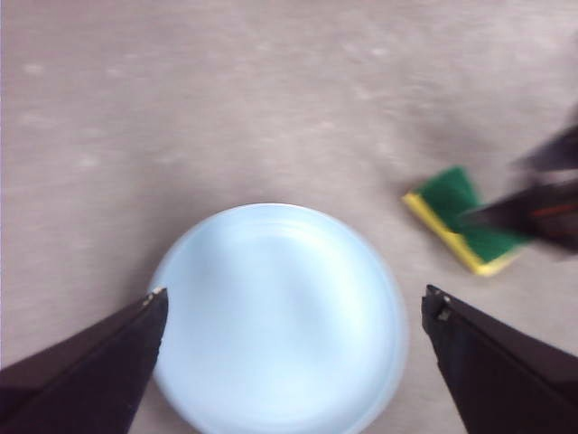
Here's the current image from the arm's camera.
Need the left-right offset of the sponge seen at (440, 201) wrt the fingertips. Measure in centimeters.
right: 14.3
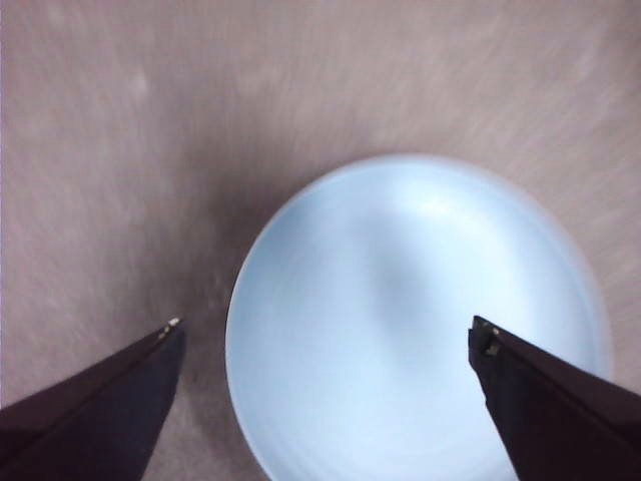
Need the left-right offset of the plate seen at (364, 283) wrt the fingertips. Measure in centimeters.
right: 2.1
